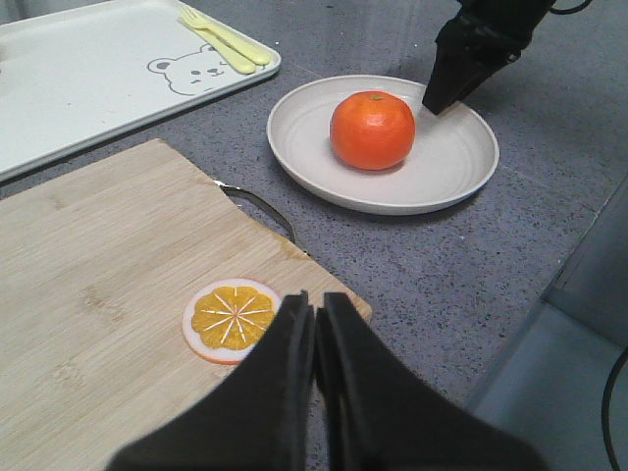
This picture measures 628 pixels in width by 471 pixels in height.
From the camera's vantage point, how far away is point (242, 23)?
64.1cm

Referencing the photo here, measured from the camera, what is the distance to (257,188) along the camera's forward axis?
0.40 m

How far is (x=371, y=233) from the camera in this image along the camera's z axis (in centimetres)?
36.7

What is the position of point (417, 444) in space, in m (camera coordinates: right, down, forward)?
(0.013, 0.029, 0.061)

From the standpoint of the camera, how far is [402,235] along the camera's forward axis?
0.37m

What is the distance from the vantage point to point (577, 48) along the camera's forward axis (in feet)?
2.12

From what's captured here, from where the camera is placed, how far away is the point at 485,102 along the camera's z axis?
526 millimetres

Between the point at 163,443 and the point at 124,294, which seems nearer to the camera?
the point at 163,443

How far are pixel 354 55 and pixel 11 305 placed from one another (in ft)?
1.50

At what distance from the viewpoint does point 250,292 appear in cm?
29.2

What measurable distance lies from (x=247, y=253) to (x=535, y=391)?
3.804 ft

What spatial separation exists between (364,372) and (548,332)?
1451 millimetres

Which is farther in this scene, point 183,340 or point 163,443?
point 183,340

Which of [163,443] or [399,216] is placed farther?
[399,216]

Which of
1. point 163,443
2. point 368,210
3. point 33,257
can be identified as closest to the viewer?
point 163,443

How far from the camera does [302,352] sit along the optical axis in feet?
0.32

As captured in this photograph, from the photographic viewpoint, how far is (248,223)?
1.117 feet

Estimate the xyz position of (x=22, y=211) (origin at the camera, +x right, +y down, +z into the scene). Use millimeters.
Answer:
(-202, -2, 335)

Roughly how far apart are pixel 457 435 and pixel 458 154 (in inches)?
15.89

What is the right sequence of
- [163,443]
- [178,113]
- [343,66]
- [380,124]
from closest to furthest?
[163,443] < [380,124] < [178,113] < [343,66]

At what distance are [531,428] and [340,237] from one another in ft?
3.43

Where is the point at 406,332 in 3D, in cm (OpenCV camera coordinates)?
(5.8, 7.4, 30.2)

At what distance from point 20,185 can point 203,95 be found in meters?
0.18
